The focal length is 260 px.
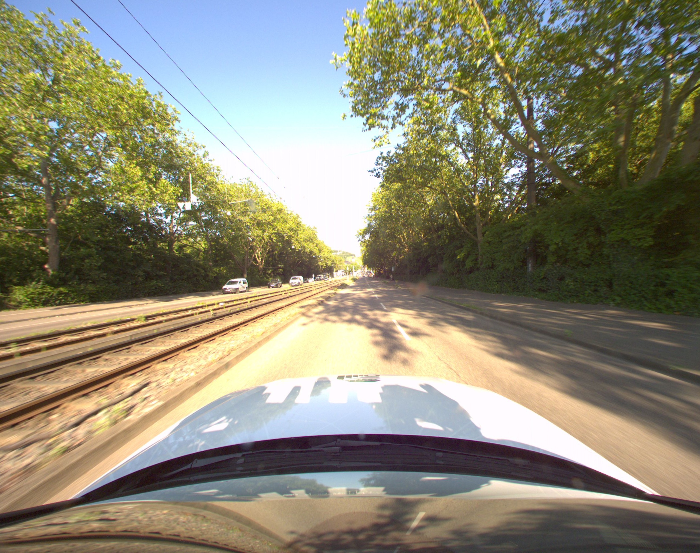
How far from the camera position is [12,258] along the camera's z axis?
16687mm

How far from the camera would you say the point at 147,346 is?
232 inches

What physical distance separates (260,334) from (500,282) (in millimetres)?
15653

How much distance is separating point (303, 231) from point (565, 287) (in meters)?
73.4

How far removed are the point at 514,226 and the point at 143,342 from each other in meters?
19.6

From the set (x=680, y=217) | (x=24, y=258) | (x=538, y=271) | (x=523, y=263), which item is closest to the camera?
(x=680, y=217)

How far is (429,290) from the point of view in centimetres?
2556

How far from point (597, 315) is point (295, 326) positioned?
9394 mm

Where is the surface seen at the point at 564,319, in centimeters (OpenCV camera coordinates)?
(623, 130, 780)

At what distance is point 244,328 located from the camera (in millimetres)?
7805

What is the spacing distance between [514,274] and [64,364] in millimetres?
18128

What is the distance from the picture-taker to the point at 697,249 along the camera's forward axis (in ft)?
23.9

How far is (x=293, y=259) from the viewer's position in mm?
78029

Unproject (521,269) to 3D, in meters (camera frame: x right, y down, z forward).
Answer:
(9.85, -0.30, 15.46)

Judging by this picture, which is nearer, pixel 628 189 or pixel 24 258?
pixel 628 189

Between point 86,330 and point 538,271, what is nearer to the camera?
point 86,330

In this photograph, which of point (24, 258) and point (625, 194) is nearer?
point (625, 194)

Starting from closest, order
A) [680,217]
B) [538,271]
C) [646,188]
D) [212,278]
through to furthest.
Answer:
[646,188] → [680,217] → [538,271] → [212,278]

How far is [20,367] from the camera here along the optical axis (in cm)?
439

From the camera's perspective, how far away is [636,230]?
857 centimetres

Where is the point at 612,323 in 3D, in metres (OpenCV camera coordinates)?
(6.82, 1.26, 6.94)

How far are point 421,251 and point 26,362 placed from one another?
3377cm

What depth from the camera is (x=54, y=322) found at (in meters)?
11.8
